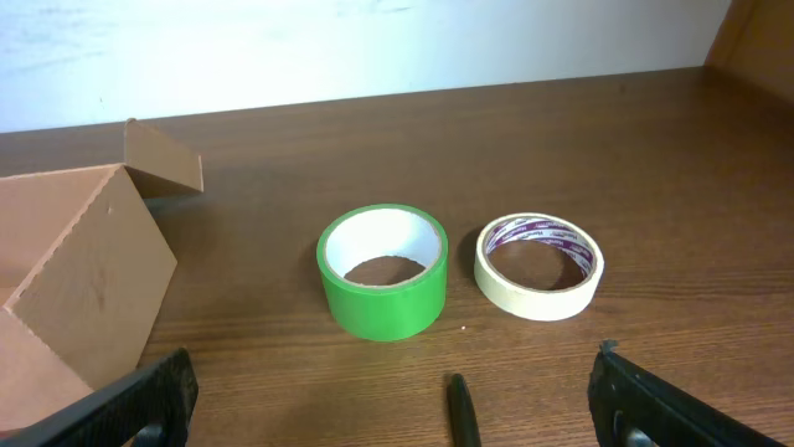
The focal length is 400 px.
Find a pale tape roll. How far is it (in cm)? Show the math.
Pixel: (536, 304)
Opposite edges: (477, 246), (595, 286)
Size in the image = sqrt((595 - 477)**2 + (286 - 246)**2) = 125 px
True size ~ 8.5 cm
Distance = focal length * true size / size in the image = 400 * 8.5 / 125 = 27.2 cm
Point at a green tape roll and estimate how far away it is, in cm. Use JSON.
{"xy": [385, 312], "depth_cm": 25.6}
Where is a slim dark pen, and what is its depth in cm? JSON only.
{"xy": [459, 397], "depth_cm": 23.9}
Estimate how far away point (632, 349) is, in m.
0.261
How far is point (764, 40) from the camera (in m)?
0.538
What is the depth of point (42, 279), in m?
0.203
